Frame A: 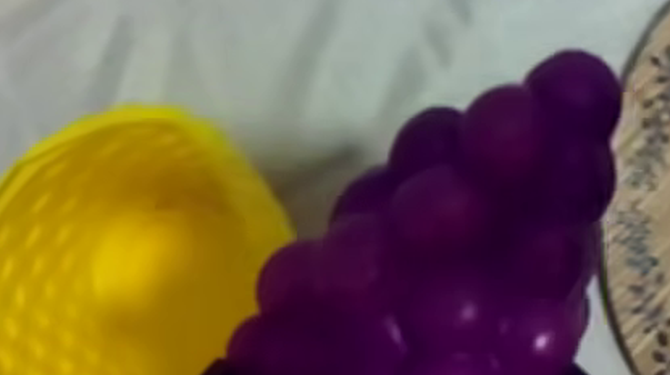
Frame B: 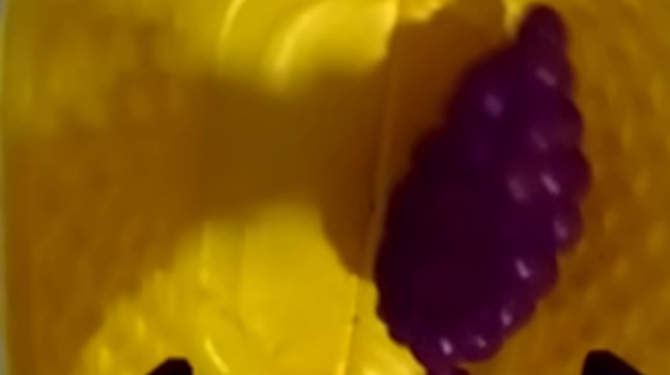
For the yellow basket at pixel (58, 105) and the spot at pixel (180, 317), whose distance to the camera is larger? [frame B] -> The spot at pixel (180, 317), by depth.
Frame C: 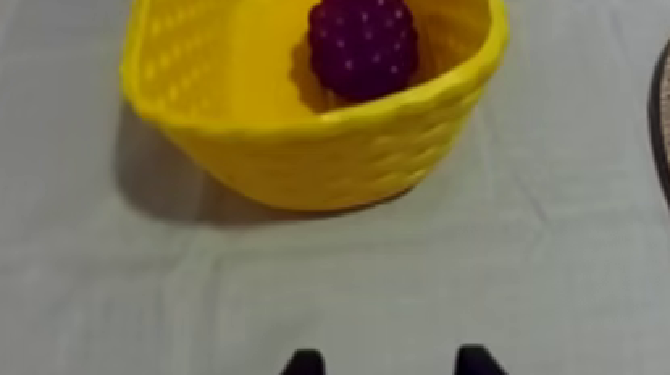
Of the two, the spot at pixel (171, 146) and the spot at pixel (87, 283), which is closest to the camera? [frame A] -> the spot at pixel (171, 146)
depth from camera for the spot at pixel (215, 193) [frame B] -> Looks like 229 millimeters.
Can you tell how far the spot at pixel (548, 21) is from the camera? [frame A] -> 328 millimeters or so.
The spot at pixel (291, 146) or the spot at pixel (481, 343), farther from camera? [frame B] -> The spot at pixel (291, 146) is the farther one.
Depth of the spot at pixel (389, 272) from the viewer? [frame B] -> That's 213 millimeters.
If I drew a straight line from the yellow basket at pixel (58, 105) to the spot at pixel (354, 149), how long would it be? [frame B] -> 117 millimeters or so.
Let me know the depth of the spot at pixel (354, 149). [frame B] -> Roughly 229 millimeters.
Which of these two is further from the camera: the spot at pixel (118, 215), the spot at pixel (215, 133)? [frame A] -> The spot at pixel (118, 215), by depth.
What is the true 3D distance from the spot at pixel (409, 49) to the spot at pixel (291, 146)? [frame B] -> Approximately 55 millimeters.
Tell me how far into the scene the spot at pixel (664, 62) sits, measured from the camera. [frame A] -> Its depth is about 300 millimeters.
